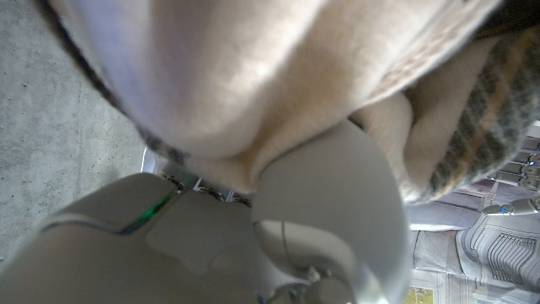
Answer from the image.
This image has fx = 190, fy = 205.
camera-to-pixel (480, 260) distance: 0.753 metres
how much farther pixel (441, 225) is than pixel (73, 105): 0.271 metres
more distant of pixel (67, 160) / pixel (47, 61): Pixel (67, 160)
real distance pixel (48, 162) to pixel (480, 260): 1.447 metres
